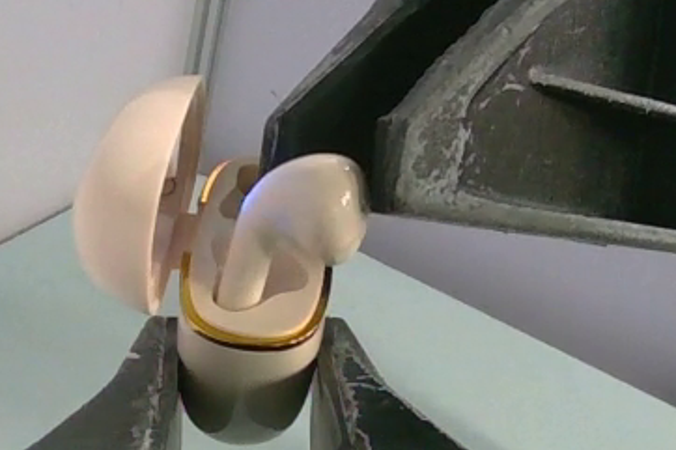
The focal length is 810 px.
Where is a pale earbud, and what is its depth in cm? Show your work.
Position in the image: (303, 210)
Edges: (226, 256), (363, 188)
Size in the image = sqrt((363 - 226)**2 + (256 - 188)**2) = 153 px
True size ~ 2.2 cm
Depth = focal length * true size / size in the image = 810 * 2.2 / 153 = 11.6 cm
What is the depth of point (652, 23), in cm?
15.5
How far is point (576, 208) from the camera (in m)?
0.140
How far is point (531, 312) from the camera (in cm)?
92.9
